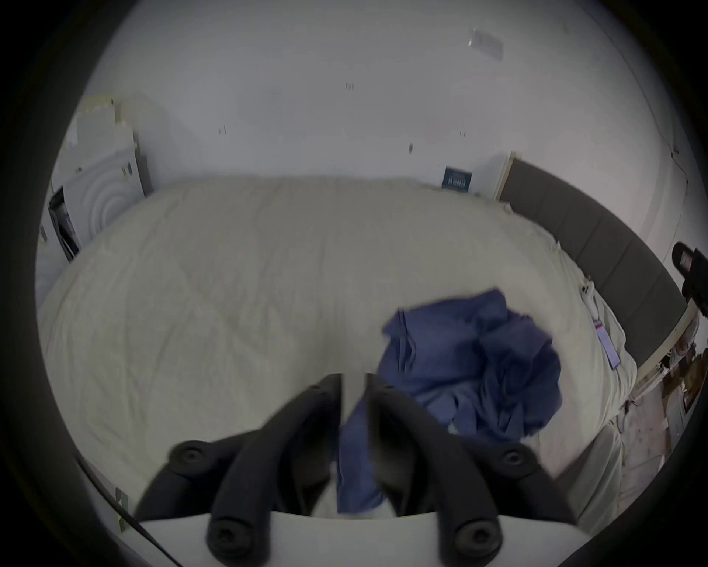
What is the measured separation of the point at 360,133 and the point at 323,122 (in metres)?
0.187

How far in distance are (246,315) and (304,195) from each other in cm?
50.0

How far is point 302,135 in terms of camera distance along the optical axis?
82.8 centimetres

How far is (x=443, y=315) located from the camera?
317 mm

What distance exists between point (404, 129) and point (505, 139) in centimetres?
63.2

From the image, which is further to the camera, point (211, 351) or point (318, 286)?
point (318, 286)

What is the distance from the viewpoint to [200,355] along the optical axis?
222mm

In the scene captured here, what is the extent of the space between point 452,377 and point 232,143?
1269 mm

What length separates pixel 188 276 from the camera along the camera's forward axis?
318 millimetres

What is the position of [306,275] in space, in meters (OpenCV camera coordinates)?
(-0.083, -0.016, 0.357)

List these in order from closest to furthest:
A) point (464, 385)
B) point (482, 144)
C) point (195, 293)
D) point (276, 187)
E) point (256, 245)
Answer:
point (464, 385) → point (195, 293) → point (256, 245) → point (276, 187) → point (482, 144)

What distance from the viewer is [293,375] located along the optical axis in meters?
0.231

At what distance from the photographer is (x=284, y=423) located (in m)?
0.063

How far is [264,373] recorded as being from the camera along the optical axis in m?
0.225

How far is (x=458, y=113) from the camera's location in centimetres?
74.7

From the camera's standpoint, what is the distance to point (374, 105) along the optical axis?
0.745 m

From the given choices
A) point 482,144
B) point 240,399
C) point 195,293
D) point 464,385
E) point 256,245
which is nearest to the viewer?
point 240,399

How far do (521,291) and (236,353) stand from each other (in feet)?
1.887

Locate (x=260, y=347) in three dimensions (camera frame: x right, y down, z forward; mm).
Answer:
(-124, 84, 250)

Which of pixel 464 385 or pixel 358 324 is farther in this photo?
pixel 358 324

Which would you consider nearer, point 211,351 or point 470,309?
point 211,351

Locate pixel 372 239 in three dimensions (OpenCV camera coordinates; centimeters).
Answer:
(4.1, -10.2, 46.4)

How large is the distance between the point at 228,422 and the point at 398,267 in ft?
1.217
